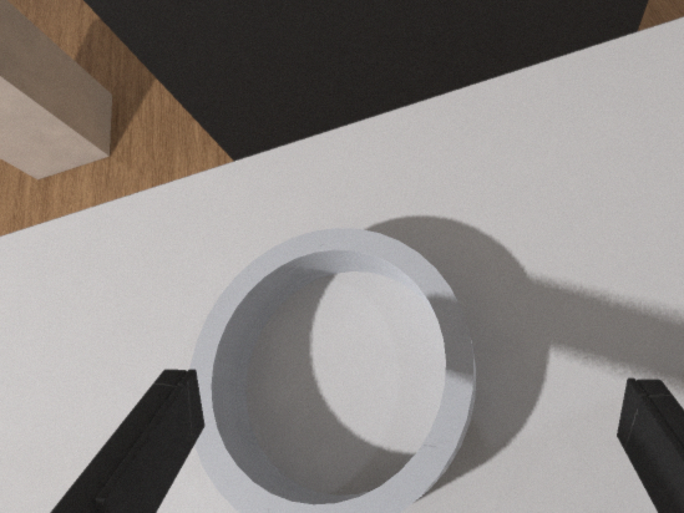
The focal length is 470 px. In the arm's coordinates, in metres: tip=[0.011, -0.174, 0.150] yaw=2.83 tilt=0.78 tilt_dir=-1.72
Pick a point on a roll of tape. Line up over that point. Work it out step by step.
Roll of tape: pixel (238, 339)
Where the gripper would land if lowered straight down: (437, 414)
Gap right in the image ≈ -0.070 m
Gap up in the image ≈ 0.024 m
Image right, in the arm's axes = (cos(yaw), sin(yaw)) = (cos(2.83), sin(2.83)) = (-0.952, 0.307)
Image up, in the arm's axes = (-sin(yaw), cos(yaw)) = (-0.307, -0.952)
Move = gap right * image right + gap up * image up = -0.070 * (-0.952, 0.307) + 0.024 * (-0.307, -0.952) = (0.059, -0.044) m
Target = tip + move = (0.011, -0.174) + (0.059, -0.044) = (0.070, -0.218) m
Distance to move = sqrt(0.059^2 + (-0.044)^2) = 0.074 m
Lined up to begin with (within 0.02 m)? 0.074 >= 0.02, so no
